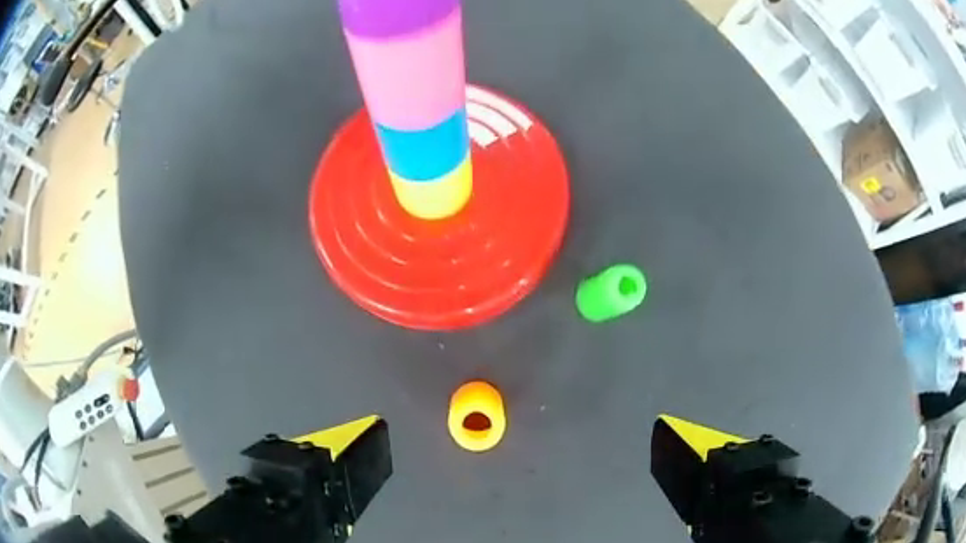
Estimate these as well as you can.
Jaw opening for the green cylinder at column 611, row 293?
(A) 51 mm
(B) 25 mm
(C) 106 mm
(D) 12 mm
B
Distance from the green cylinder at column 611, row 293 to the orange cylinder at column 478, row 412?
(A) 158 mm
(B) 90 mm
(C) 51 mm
B
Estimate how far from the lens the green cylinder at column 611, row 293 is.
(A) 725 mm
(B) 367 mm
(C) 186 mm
C
